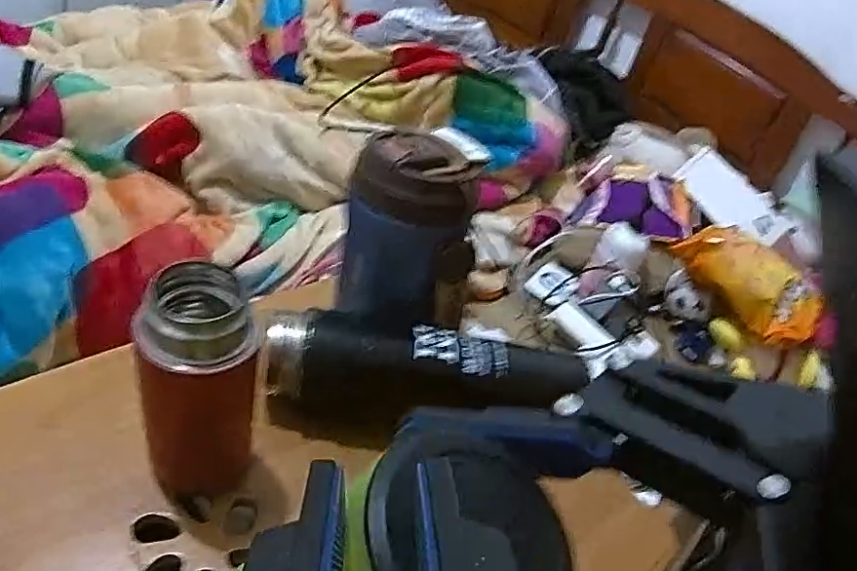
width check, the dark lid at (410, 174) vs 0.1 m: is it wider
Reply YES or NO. NO
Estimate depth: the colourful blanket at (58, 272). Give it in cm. around 49.9 cm
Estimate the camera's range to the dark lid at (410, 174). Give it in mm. around 335 mm
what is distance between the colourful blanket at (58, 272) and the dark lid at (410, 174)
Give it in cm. around 36.3 cm
